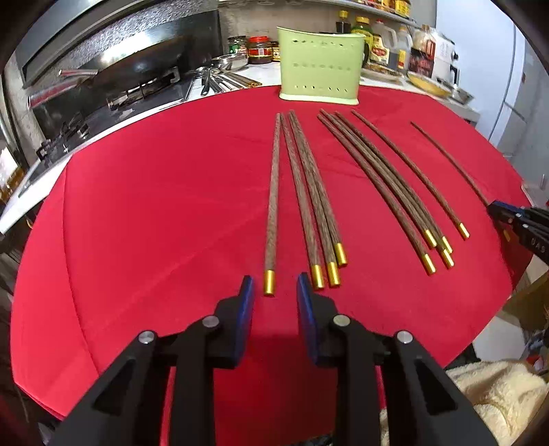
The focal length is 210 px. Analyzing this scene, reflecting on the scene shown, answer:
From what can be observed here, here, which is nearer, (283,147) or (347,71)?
(283,147)

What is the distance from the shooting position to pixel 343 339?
0.217 feet

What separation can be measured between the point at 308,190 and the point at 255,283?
0.092 metres

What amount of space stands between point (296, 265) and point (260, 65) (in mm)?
729

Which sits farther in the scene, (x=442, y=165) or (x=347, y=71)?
(x=347, y=71)

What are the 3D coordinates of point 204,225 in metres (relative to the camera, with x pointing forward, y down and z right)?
(0.162, -0.005, -0.055)

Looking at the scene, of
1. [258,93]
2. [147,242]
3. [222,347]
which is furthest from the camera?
[258,93]

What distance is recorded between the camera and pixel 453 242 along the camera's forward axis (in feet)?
0.456

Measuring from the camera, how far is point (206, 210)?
17.0cm

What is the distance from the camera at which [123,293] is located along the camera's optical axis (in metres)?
0.128

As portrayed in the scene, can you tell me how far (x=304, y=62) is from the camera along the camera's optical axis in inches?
9.87

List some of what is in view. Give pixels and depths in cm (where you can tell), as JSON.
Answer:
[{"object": "cream towel", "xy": [498, 395]}, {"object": "wok", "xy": [137, 69]}, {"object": "green perforated utensil holder", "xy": [321, 81], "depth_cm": 27.5}, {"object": "red tablecloth", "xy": [154, 206], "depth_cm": 17.8}]

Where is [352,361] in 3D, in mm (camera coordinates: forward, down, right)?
(54, 41, 25)

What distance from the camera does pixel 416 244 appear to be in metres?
0.137

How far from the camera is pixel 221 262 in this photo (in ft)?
0.466

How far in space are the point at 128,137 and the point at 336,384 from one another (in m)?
0.434

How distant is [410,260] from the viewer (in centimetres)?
13.4

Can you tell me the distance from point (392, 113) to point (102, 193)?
468 mm
